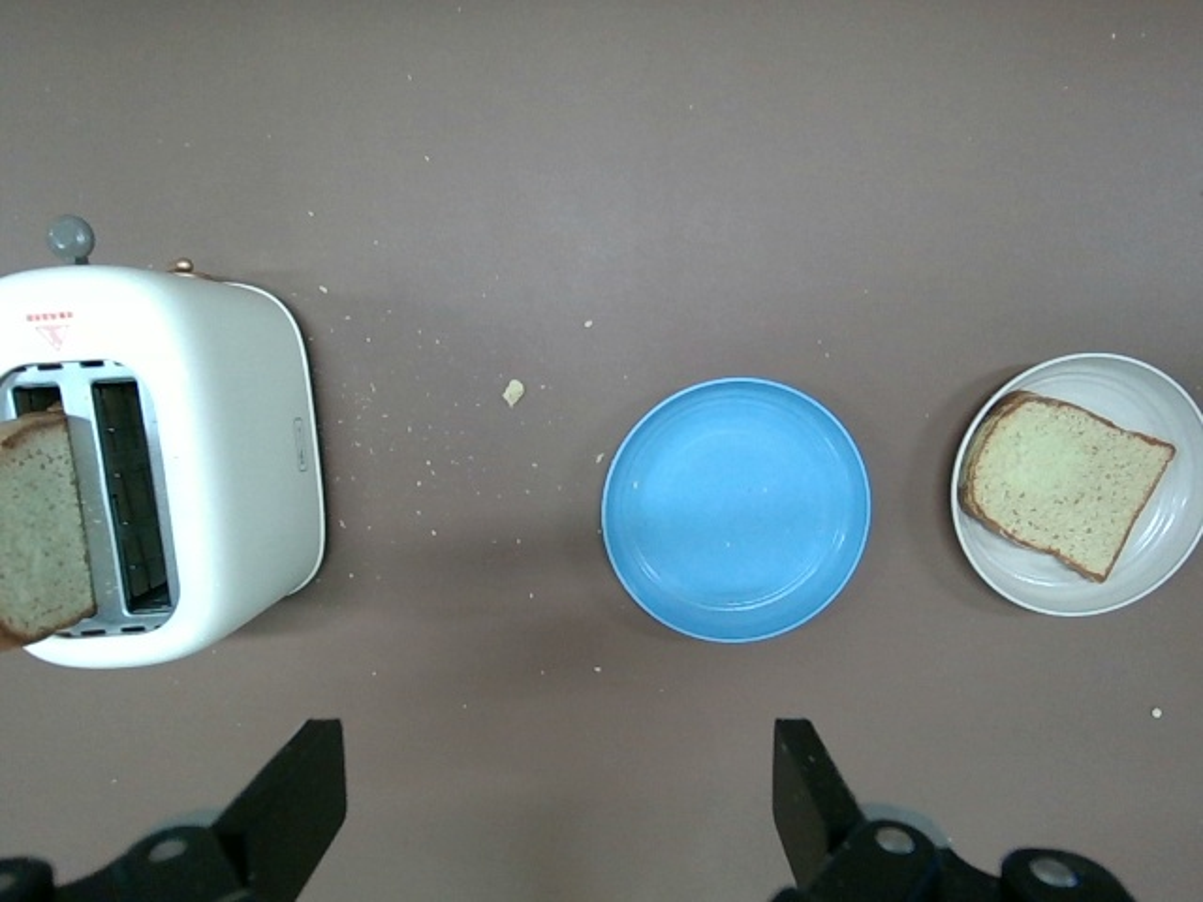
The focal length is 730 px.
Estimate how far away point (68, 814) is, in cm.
58.3
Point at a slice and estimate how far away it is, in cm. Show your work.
Location: (1062, 480)
Edge pixels: (976, 435), (1138, 515)
Apparent size = √((1138 - 976)² + (515 - 435)²) = 181 px
Real size ≈ 14.0 cm
Depth = focal length · real size / apparent size = 730 · 14.0 / 181 = 56.5 cm
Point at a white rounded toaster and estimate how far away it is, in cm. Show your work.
Location: (177, 371)
Edge pixels: (140, 270), (185, 655)
Apparent size = √((185 - 140)² + (655 - 270)²) = 388 px
Real size ≈ 21.1 cm
Depth = focal length · real size / apparent size = 730 · 21.1 / 388 = 39.7 cm
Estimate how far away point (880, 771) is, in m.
0.589
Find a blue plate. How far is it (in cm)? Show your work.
Location: (737, 487)
Edge pixels: (604, 510), (869, 510)
Apparent size = 869 - 604 = 265 px
Real size ≈ 19.6 cm
Depth = focal length · real size / apparent size = 730 · 19.6 / 265 = 54.0 cm
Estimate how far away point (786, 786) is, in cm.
13.8
